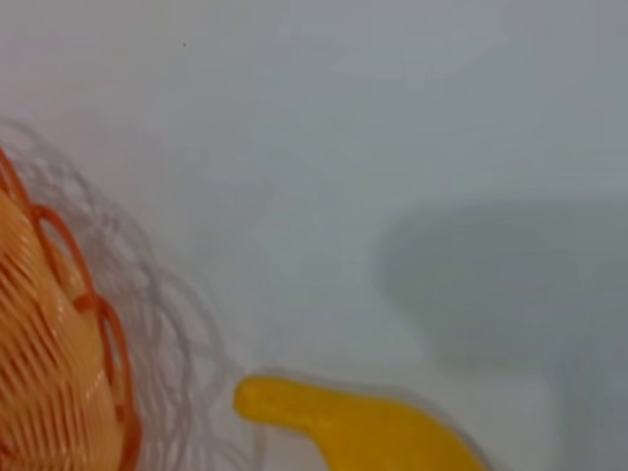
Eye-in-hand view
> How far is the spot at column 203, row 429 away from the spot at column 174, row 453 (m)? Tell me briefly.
Around 0.011m, point to point.
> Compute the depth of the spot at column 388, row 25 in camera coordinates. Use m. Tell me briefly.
0.267m from the camera.
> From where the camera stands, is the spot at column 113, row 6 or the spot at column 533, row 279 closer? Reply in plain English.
The spot at column 533, row 279, by the look of it.
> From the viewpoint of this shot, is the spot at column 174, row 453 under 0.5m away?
Yes
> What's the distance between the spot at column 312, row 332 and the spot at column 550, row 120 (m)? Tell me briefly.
~0.101m
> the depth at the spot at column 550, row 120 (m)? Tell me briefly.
0.247m or so.
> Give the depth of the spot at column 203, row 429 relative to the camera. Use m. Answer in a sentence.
It's 0.220m away.
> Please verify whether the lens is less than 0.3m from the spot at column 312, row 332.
Yes
